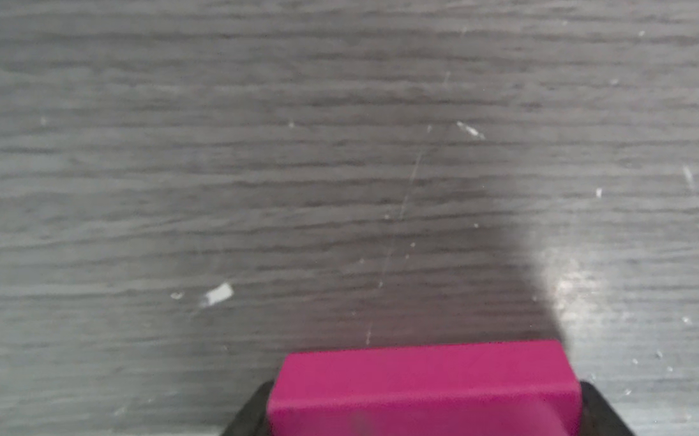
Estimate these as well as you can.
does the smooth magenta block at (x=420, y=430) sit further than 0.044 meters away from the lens Yep
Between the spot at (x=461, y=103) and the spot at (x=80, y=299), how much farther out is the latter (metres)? It's 0.021 meters deeper.
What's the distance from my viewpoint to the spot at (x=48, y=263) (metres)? About 0.096 meters from the camera.
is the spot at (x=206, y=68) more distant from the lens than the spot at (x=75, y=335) Nope
